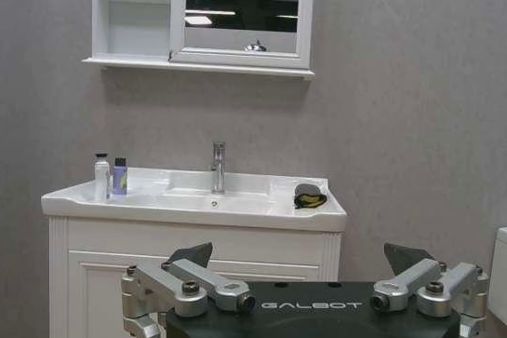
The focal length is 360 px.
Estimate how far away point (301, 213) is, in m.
1.091
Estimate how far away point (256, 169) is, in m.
1.381
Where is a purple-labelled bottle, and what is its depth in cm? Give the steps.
Location: (120, 178)
Edge pixels: (119, 157), (119, 195)
Size in pixels = 195 - 157 = 38 px
True size: about 12.3 cm
Distance from the camera = focal length * true size / size in pixels = 360 * 12.3 / 38 = 116.5 cm
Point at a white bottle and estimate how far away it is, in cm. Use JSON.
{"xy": [101, 178], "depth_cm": 103.5}
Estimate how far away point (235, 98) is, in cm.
134.9
